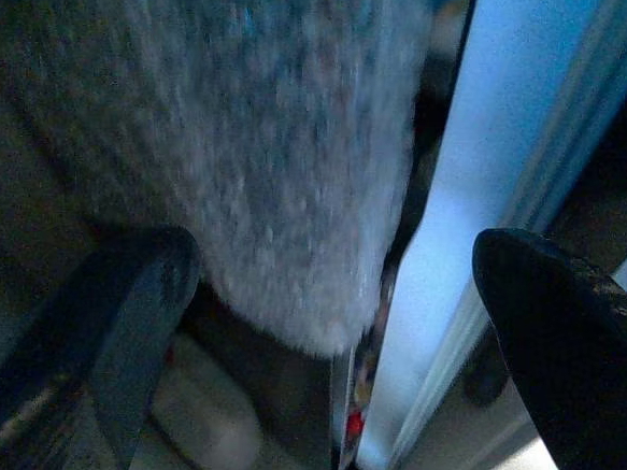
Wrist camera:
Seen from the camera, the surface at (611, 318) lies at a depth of 6.1 cm.
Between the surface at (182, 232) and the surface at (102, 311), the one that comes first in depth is the surface at (102, 311).
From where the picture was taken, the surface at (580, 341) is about 6.7 cm away.
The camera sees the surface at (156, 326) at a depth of 8.2 cm.
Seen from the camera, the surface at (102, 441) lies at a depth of 6.3 cm.
